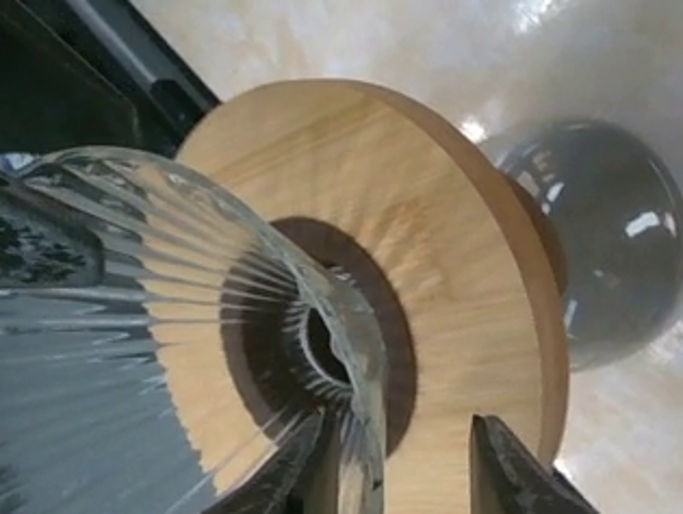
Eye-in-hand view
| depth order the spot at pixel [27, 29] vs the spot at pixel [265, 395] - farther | the spot at pixel [265, 395] |
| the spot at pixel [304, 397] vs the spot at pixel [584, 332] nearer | the spot at pixel [304, 397] |
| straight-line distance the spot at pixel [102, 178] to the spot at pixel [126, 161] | 7 millimetres |
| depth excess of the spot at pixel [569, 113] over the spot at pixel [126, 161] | 143 millimetres |
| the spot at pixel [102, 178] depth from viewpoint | 158 millimetres |
